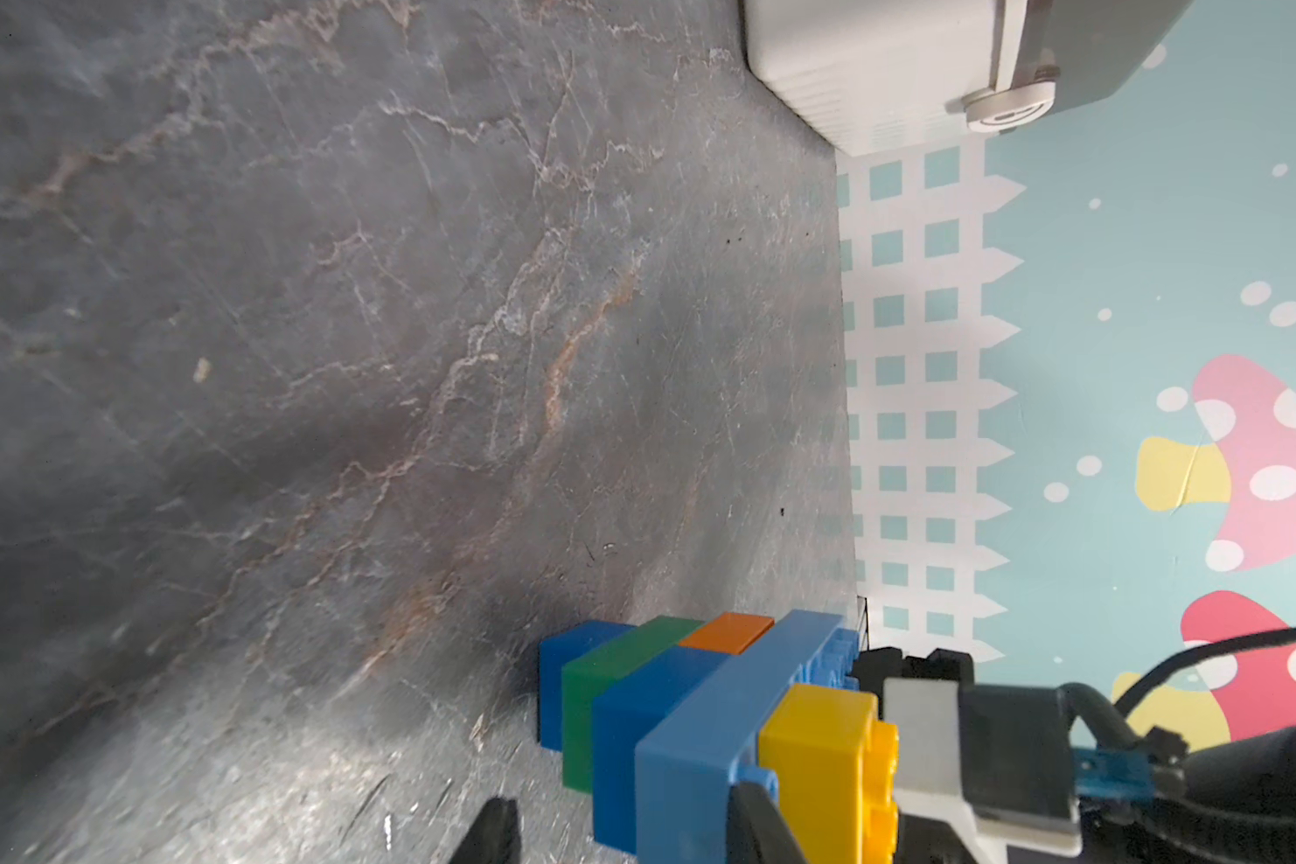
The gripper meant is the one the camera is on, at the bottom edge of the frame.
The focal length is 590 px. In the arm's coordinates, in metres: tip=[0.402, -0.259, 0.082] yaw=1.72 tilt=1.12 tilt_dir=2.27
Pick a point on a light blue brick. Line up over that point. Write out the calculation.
Light blue brick: at (685, 810)
Where the gripper would land: (355, 752)
Error right in the picture: about 0.008 m
Error up in the picture: about 0.002 m
Picture right, in the arm's axes = (cos(yaw), sin(yaw)) = (cos(1.72), sin(1.72)) = (-0.149, 0.989)
Picture up, in the arm's axes = (-sin(yaw), cos(yaw)) = (-0.989, -0.149)
Move = error right * picture right + error up * picture up = 0.008 * (-0.149, 0.989) + 0.002 * (-0.989, -0.149) = (-0.003, 0.008) m
Goal = tip + move = (0.402, -0.259) + (-0.003, 0.008) = (0.399, -0.251) m
Length of the move = sqrt((-0.003)^2 + 0.008^2) = 0.009 m
Lined up before moving (within 0.02 m)? 0.009 < 0.02, so yes
